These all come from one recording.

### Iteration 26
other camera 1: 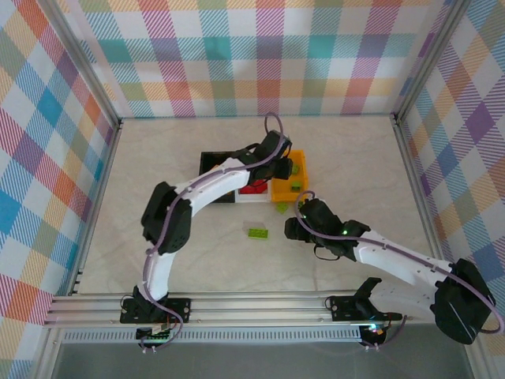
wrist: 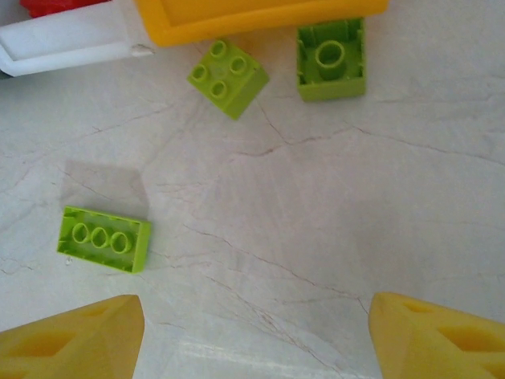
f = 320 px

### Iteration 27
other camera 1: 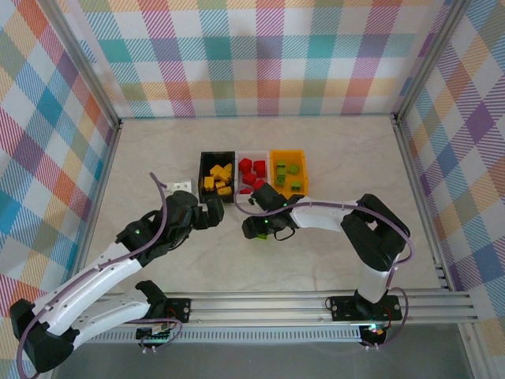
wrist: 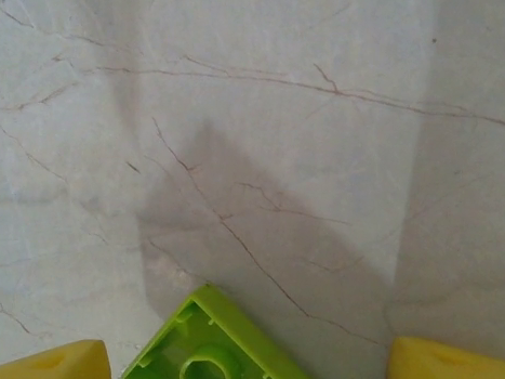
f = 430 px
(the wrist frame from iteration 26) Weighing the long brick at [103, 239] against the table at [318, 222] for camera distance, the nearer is the table.
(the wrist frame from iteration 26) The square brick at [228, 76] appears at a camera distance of 16.8cm.
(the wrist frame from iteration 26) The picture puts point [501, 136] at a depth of 14.2cm.
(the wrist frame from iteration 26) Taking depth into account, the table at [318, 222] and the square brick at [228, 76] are 9.1cm apart.
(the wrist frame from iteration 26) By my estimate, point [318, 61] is 14.8cm from the camera.
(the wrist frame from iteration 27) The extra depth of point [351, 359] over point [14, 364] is 2.1cm.
